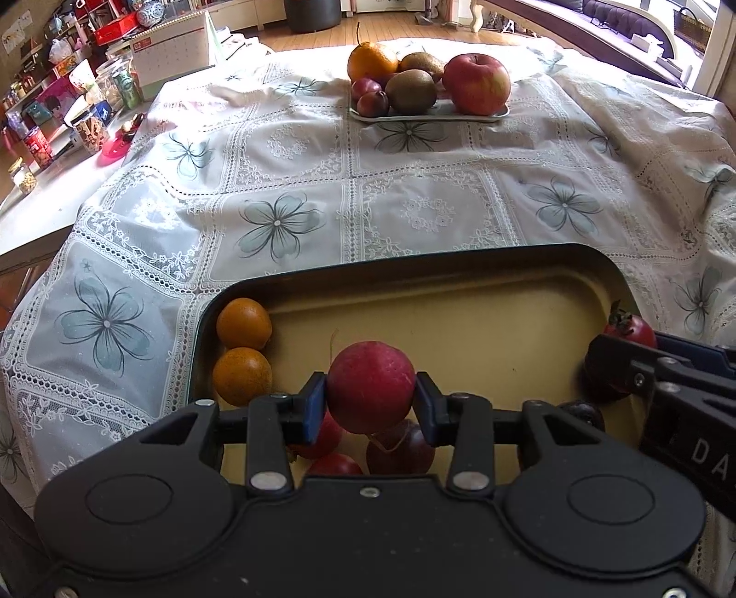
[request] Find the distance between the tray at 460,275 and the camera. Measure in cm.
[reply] 24.1 cm
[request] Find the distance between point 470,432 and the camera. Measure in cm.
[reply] 7.8 cm
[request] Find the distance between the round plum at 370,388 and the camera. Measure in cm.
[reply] 12.1 cm
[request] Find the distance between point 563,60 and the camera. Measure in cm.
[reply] 50.4 cm
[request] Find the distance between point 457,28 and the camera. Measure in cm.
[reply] 175.2 cm
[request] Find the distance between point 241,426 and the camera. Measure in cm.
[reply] 9.1 cm
